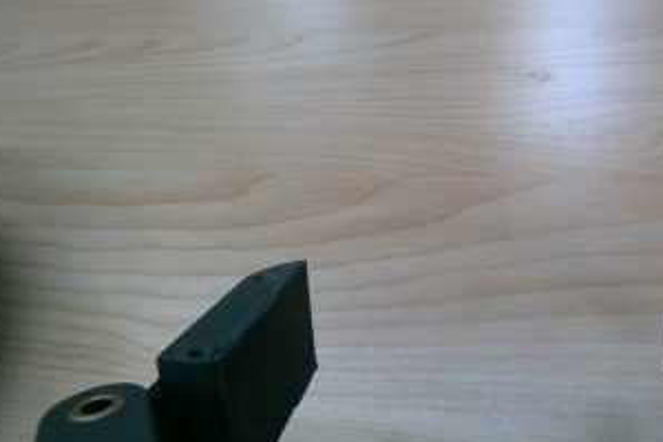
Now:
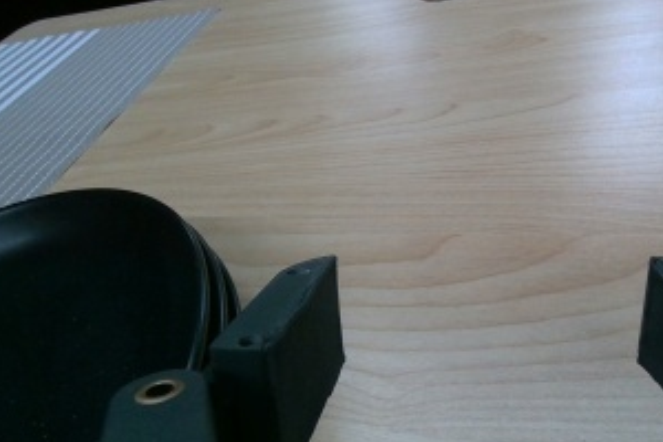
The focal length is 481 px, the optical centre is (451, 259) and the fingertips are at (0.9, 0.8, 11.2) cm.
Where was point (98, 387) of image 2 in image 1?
out of view
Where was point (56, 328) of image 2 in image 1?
out of view
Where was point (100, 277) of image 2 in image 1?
out of view
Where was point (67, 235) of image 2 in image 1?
out of view
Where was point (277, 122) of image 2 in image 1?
[100, 45]
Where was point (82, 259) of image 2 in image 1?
out of view
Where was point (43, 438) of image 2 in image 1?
out of view
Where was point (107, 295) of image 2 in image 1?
out of view
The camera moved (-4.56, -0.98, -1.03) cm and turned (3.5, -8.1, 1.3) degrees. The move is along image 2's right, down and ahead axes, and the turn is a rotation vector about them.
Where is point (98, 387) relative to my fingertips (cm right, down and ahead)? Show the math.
In image 1: out of view, so can't triangulate
Estimated depth ≈ 17.7 cm
Right of the camera = (x - centre x) * depth / focal length = (98 - 451) * 17.7 / 481 = -13.0 cm
Down from the camera = (y - centre y) * depth / focal length = (387 - 259) * 17.7 / 481 = 4.7 cm
Offset = (right, down, depth) - fingertips = (-13.0, 4.7, 17.7) - (0.9, 0.8, 11.2) = (-13.9, 3.9, 6.5) cm
Between the fingers? no
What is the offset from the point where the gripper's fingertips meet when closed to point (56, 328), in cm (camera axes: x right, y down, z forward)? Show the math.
In image 1: out of view, so can't triangulate
Estimated depth ≈ 19.2 cm
Right of the camera = (x - centre x) * depth / focal length = (56 - 451) * 19.2 / 481 = -15.8 cm
Down from the camera = (y - centre y) * depth / focal length = (328 - 259) * 19.2 / 481 = 2.8 cm
Offset = (right, down, depth) - fingertips = (-15.8, 2.8, 19.2) - (0.9, 0.8, 11.2) = (-16.7, 2.0, 8.0) cm
Between the fingers? no
